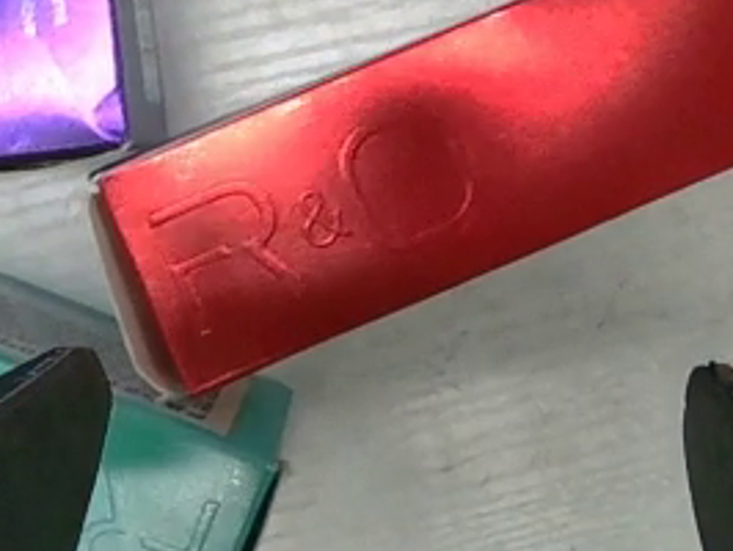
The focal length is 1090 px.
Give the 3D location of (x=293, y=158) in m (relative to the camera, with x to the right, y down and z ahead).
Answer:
(-0.012, -0.019, 0.178)

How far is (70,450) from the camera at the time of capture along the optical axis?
0.141 m

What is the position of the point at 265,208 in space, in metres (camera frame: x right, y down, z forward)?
(-0.016, -0.011, 0.179)

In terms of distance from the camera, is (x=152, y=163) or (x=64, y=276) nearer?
(x=152, y=163)

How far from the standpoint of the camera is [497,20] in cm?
17.4

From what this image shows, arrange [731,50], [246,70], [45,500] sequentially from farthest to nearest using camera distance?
[246,70]
[731,50]
[45,500]

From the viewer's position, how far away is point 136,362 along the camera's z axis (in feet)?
0.612

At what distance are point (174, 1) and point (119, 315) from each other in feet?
0.232

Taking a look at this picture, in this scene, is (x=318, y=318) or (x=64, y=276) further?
(x=64, y=276)

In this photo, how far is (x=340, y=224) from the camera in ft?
0.589

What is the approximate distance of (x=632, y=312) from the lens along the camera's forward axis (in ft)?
0.748

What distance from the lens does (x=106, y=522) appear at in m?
0.186

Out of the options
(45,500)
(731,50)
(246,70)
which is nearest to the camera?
(45,500)

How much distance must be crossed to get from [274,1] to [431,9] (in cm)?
3.2

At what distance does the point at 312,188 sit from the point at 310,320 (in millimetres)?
22

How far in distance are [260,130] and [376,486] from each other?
0.091 m

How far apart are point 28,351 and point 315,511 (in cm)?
7.5

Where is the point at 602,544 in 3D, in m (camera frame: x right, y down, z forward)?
(0.052, 0.059, 0.235)

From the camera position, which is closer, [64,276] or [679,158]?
[679,158]

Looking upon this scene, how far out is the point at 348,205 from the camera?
0.179m

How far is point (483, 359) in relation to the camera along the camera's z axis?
9.04 inches

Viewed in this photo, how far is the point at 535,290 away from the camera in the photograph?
22.7cm

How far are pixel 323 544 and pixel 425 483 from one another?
0.084ft
